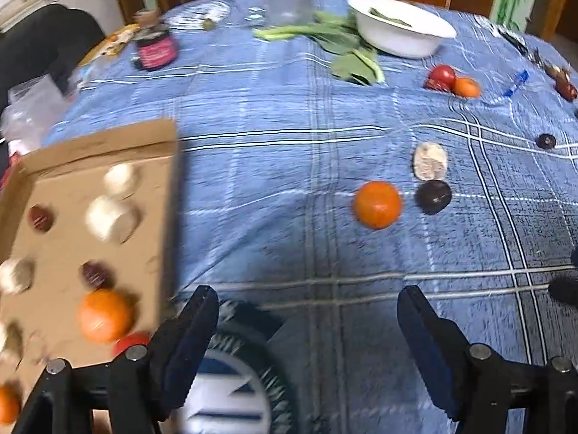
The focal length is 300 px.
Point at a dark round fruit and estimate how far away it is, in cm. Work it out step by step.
Location: (433, 196)
Edges: (421, 183), (444, 208)
Apparent size = sqrt((444 - 421)**2 + (208 - 183)**2) = 34 px
True size ~ 2.5 cm
Distance = focal length * true size / apparent size = 300 * 2.5 / 34 = 22.1 cm
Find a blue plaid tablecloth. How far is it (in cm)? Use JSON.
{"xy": [291, 152], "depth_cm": 25.9}
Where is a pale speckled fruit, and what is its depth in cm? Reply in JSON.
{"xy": [430, 161], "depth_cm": 22.4}
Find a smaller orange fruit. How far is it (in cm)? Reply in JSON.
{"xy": [466, 87], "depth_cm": 29.6}
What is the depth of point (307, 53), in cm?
35.2
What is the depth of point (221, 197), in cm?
23.2
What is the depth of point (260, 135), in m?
0.271
